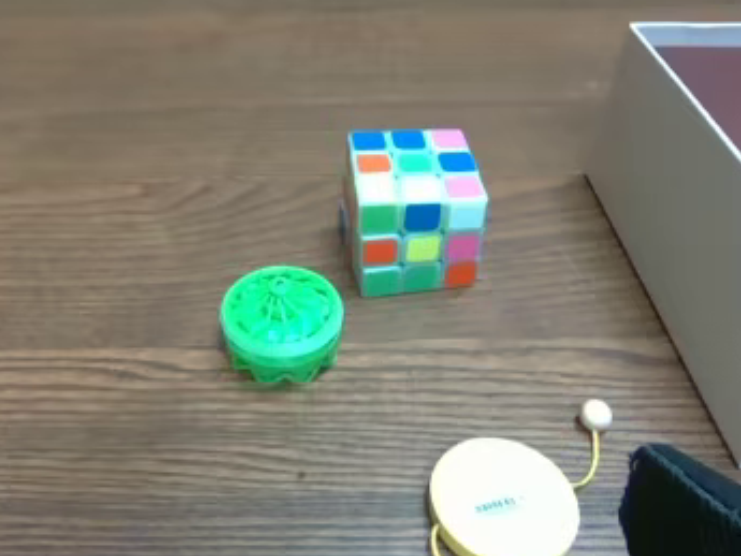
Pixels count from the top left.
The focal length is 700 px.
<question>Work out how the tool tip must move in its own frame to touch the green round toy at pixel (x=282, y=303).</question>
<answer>In the gripper's frame, the offset from the fingertips to the green round toy at pixel (x=282, y=303) is 0.2 cm left, 9.1 cm down and 18.1 cm forward.</answer>
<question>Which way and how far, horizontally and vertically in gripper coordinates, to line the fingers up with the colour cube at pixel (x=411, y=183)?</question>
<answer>In the gripper's frame, pointing the fingers straight at the colour cube at pixel (x=411, y=183) calls for a shift of 5.4 cm right and 4.8 cm down.</answer>
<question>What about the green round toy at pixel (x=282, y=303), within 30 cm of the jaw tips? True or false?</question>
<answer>True</answer>
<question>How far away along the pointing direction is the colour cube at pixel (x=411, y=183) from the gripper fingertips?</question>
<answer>The colour cube at pixel (x=411, y=183) is 21.2 cm ahead.</answer>
